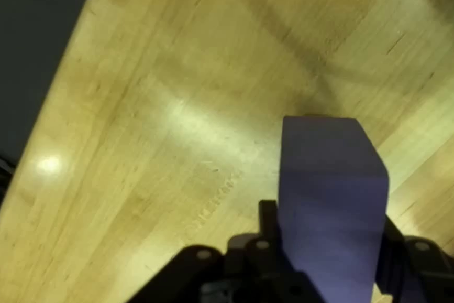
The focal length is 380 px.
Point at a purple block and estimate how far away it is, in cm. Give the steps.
Position in the image: (334, 211)
Endpoints: (277, 212), (384, 219)
Apparent size = sqrt((384 - 277)**2 + (219 - 212)**2) = 107 px
Real size ~ 3.7 cm
Depth = focal length * real size / apparent size = 380 * 3.7 / 107 = 13.1 cm
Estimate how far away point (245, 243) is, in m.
0.129
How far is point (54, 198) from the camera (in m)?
0.268
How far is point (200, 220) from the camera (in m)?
0.260
